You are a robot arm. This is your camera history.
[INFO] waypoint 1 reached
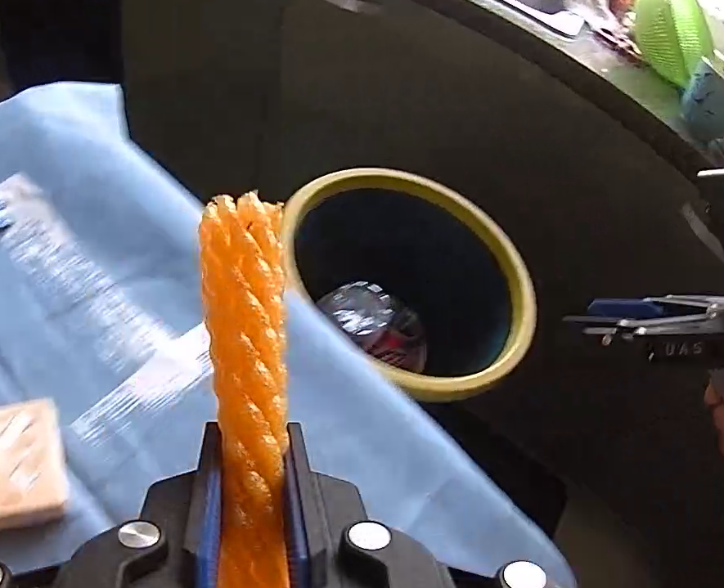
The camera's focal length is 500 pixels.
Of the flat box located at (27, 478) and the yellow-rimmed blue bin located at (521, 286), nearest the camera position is the flat box.
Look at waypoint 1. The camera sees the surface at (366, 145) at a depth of 79.2 centimetres.
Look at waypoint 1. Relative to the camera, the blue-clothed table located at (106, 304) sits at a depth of 26.1 centimetres.
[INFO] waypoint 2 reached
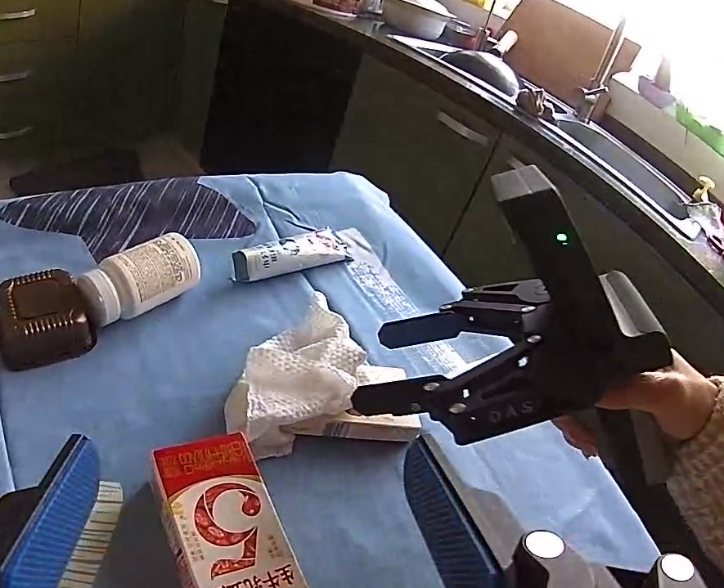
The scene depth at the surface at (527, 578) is 7.3 centimetres.
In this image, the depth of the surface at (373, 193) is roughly 56.7 centimetres.
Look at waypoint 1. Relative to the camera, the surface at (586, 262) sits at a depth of 70.1 centimetres.
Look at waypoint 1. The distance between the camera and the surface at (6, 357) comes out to 22.2 centimetres.
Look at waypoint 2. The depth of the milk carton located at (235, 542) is 21.4 centimetres.
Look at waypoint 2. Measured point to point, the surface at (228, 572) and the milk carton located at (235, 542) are 1.6 centimetres apart.
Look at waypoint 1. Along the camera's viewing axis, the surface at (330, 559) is 7.6 centimetres out.
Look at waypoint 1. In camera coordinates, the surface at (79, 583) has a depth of 5.6 centimetres.
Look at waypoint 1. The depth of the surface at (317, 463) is 24.8 centimetres.
